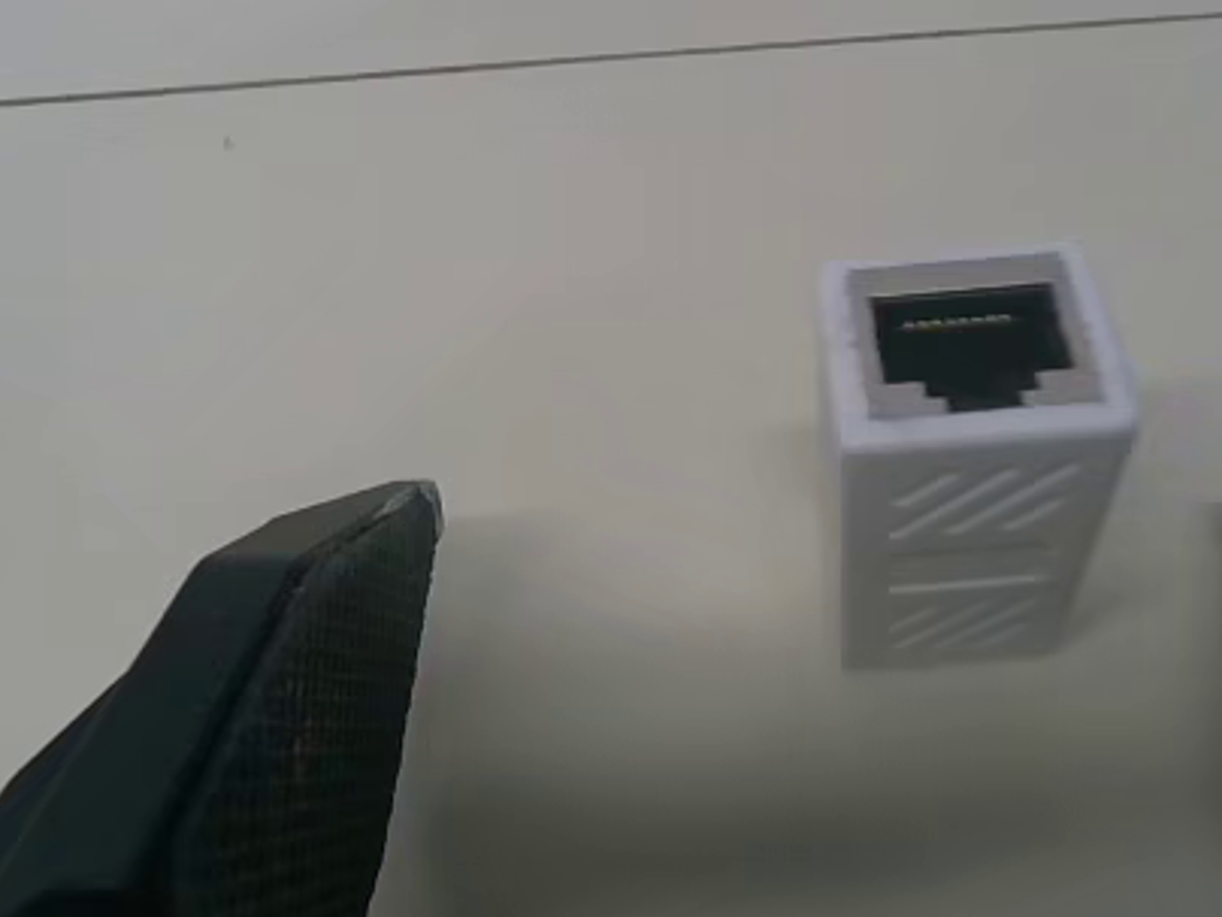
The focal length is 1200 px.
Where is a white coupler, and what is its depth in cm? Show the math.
Position in the image: (978, 452)
Endpoints: (834, 467), (1133, 447)
Apparent span = sqrt((1133 - 834)**2 + (467 - 447)**2) = 300 px
Actual span ~ 2.1 cm
Depth = focal length * actual span / apparent span = 1200 * 2.1 / 300 = 8.4 cm
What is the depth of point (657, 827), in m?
0.100
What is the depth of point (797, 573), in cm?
11.3
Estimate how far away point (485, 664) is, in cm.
10.8
